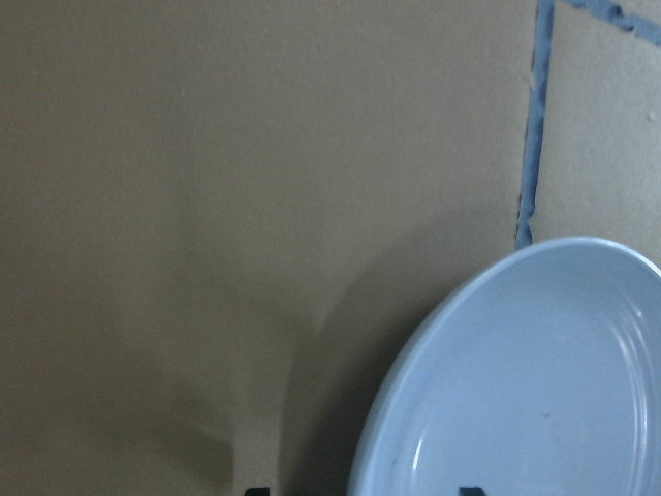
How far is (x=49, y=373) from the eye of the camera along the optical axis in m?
0.13

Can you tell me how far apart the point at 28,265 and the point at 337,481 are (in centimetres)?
12.2

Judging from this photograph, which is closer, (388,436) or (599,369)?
(388,436)

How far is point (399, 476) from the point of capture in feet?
0.58

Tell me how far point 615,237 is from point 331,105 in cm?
16.0

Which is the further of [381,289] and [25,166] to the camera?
[381,289]

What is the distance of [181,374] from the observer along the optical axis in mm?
147

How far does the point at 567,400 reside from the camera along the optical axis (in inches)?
8.51

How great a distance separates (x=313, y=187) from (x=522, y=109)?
10.3 cm

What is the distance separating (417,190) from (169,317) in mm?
100

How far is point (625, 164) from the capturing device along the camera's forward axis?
0.23 m

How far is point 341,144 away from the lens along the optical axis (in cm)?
16.8

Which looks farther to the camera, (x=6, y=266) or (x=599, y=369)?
(x=599, y=369)

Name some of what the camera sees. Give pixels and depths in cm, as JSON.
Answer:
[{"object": "pale-blue plate", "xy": [516, 404], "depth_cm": 20.3}]

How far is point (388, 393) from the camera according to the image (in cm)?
15.8

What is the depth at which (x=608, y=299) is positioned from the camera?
216mm

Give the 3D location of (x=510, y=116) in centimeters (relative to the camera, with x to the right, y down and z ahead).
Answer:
(7.5, -5.6, 20.1)

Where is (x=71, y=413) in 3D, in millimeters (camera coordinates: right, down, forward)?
(-73, 46, 135)
